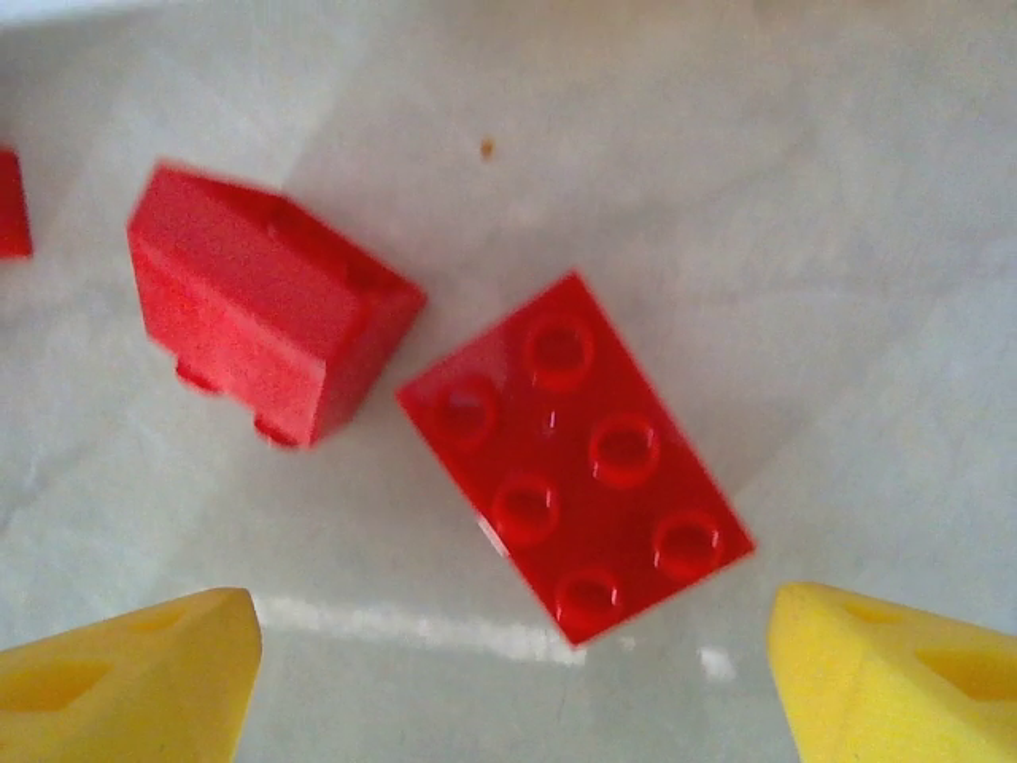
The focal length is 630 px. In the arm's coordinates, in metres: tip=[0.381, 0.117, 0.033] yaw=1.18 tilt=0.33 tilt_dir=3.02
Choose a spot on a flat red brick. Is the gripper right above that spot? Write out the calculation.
Flat red brick: at (576, 458)
Where the gripper would land: (520, 562)
Error right in the picture ≈ 0.009 m
Error up in the picture ≈ 0.025 m
Picture right, in the arm's axes = (cos(yaw), sin(yaw)) = (cos(1.18), sin(1.18)) = (0.381, 0.925)
Picture up, in the arm's axes = (-sin(yaw), cos(yaw)) = (-0.925, 0.381)
Move = error right * picture right + error up * picture up = 0.009 * (0.381, 0.925) + 0.025 * (-0.925, 0.381) = (-0.020, 0.018) m
New position = tip + move = (0.381, 0.117) + (-0.020, 0.018) = (0.361, 0.135) m
Length of the move = sqrt((-0.020)^2 + 0.018^2) = 0.027 m
Lined up (within 0.02 m)? 0.027 >= 0.02, so no
